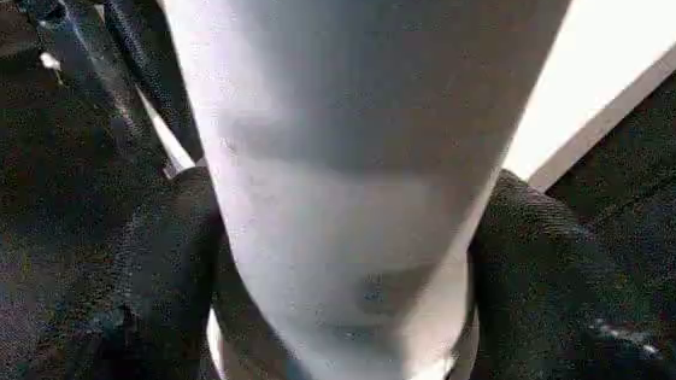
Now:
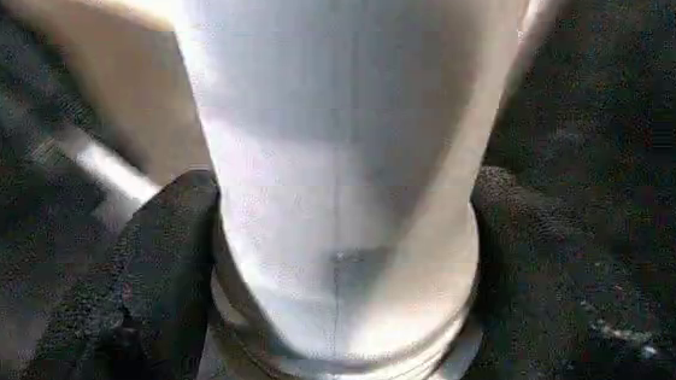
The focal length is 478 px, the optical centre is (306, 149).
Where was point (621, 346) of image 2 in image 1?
on the gripper
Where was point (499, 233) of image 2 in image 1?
on the gripper
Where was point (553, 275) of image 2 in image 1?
on the gripper
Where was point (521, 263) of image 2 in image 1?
on the gripper
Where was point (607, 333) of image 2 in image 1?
on the gripper
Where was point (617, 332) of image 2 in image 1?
on the gripper
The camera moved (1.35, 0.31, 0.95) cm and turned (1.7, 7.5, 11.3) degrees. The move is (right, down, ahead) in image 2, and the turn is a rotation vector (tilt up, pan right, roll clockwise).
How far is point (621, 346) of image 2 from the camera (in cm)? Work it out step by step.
Same point in image 1: it moves with the camera, so can't triangulate
Depth ~ 6.1 cm
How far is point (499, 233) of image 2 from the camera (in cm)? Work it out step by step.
Same point in image 1: it moves with the camera, so can't triangulate
Depth ~ 8.1 cm
